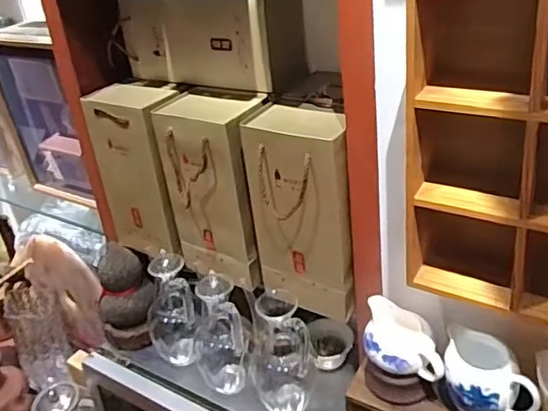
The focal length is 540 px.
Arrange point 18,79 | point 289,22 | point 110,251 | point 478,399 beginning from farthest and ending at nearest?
point 18,79 > point 110,251 > point 289,22 > point 478,399

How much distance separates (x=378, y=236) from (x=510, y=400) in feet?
0.686

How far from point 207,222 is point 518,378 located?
0.437 meters

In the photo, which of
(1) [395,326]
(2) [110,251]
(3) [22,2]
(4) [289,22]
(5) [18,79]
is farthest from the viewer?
(3) [22,2]

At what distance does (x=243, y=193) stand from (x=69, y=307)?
76.5cm

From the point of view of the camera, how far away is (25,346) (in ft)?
4.048

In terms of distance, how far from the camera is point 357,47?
0.536 m

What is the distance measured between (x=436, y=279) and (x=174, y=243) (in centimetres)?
44.2

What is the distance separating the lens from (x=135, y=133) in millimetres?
779

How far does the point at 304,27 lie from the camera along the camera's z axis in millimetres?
773

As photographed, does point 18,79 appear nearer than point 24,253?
Yes

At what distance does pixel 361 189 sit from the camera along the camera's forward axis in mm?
625

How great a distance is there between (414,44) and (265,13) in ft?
1.000

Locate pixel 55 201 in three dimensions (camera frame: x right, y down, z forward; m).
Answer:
(-0.559, -0.015, 1.389)

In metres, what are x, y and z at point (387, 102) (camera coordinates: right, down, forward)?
(0.119, -0.109, 0.553)

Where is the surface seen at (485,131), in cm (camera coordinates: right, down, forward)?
(23.7, -8.4, 59.3)

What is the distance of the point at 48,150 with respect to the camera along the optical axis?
116.0 cm

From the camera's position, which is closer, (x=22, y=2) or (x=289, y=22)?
(x=289, y=22)

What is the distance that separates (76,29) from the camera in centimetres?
79.4

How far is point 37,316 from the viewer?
1.203 meters

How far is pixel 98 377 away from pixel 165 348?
6.78 inches

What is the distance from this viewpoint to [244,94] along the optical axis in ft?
2.491

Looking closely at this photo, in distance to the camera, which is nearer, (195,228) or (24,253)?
(195,228)
